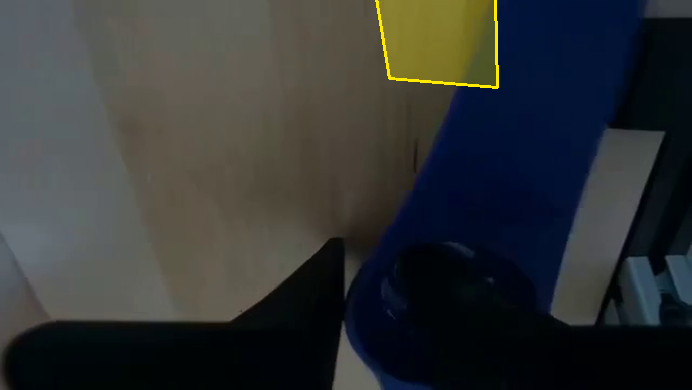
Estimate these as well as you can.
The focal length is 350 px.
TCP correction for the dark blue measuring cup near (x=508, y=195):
3 cm to the right, then 3 cm up
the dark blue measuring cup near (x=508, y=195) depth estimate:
9 cm
